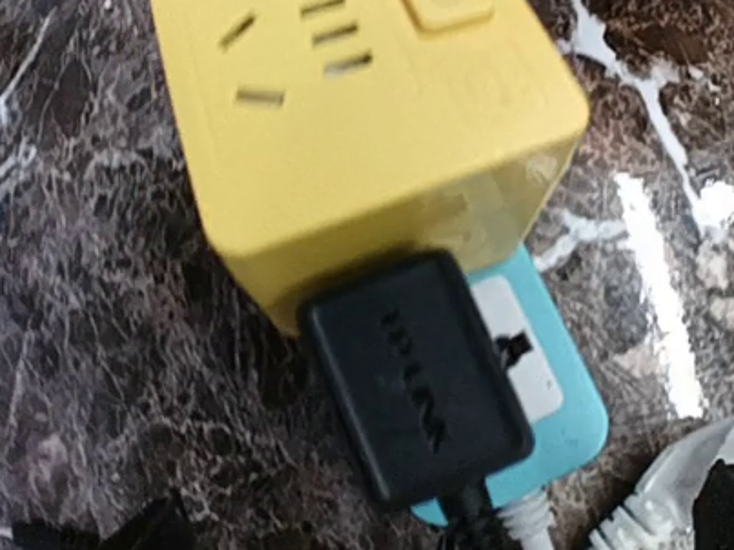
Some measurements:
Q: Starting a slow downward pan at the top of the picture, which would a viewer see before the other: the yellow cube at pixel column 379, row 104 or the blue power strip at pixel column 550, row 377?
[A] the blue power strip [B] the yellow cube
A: B
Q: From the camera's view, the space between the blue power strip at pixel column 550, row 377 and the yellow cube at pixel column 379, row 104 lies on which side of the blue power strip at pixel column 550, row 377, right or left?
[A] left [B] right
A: A
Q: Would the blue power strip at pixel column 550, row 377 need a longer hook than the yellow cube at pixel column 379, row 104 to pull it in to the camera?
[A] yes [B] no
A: A
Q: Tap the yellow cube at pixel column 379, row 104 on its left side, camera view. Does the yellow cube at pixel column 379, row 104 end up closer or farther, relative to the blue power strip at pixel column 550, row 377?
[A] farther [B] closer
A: B
